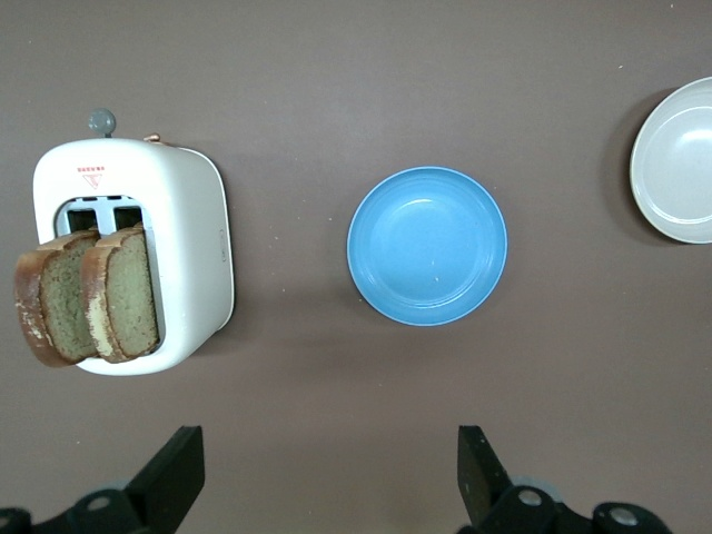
<question>Of the surface at (221, 511) and the surface at (438, 111), which has the smaller depth?</question>
<answer>The surface at (438, 111)</answer>
<question>Using depth, how far is the surface at (467, 139) from the surface at (221, 511)?</question>
<answer>24.3 inches</answer>
<question>Find the distance between the surface at (635, 353) and the surface at (544, 169).</question>
<answer>11.3 inches</answer>
<question>How long would a straight line from the surface at (161, 99) to the surface at (438, 111) be?</question>
<answer>13.2 inches</answer>
<question>Could you estimate how far the surface at (467, 139) is from the camera?</question>
<answer>21.0 inches</answer>
<question>At what distance from the camera does the surface at (544, 169) appear?</question>
<answer>21.3 inches</answer>
<question>What is the depth value of the surface at (161, 99)?</question>
<answer>20.3 inches</answer>
<question>In this picture, how far from the camera is the surface at (635, 353)?</question>
<answer>23.1 inches</answer>
